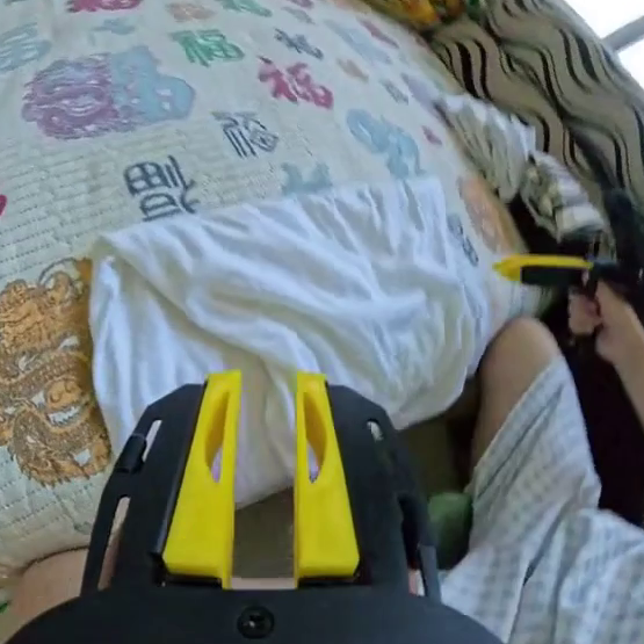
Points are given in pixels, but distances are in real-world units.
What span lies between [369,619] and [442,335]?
504mm

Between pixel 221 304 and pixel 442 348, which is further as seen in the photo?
pixel 442 348

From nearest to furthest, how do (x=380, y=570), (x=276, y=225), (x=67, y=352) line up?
(x=380, y=570) → (x=67, y=352) → (x=276, y=225)

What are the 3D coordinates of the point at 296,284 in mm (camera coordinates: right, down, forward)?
(-28, -42, 364)

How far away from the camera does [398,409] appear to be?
0.463 m

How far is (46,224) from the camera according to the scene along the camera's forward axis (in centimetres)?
24.9

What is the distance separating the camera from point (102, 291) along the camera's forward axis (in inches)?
10.26

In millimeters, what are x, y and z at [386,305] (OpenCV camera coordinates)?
(89, -23, 445)

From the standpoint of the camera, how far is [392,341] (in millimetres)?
440

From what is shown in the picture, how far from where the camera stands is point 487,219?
28.36 inches

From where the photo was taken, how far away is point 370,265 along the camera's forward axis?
443mm

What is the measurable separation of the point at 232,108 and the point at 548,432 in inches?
27.69

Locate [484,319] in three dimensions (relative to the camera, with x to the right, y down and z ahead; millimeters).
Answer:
(313, -11, 595)

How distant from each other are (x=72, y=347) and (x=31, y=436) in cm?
8.8

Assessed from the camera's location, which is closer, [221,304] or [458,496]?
[221,304]

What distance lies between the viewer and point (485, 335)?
608mm

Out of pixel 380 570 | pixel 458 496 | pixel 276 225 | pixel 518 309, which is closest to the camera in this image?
pixel 380 570

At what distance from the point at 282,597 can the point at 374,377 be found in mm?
379

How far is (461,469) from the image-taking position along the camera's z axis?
1.988 feet

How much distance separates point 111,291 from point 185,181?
16.0cm

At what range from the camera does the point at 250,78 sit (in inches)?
17.62

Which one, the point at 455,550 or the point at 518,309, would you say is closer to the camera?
the point at 455,550

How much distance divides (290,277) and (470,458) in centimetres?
52.2
